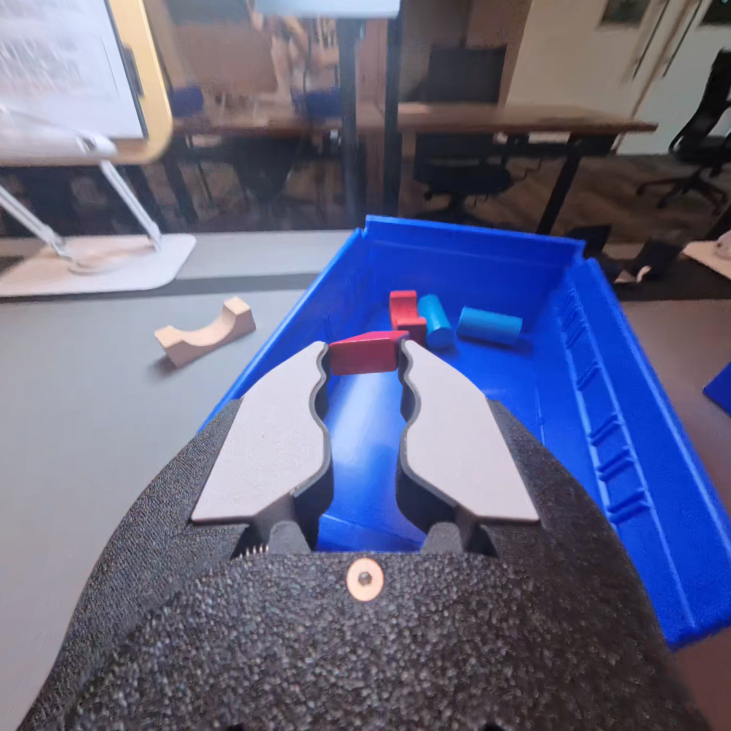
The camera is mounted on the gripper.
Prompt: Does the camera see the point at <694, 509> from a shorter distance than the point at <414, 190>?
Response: yes

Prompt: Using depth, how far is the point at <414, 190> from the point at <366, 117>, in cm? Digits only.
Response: 105.3

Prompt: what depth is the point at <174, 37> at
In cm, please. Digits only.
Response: 85.7

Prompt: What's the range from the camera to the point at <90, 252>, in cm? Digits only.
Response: 45.9

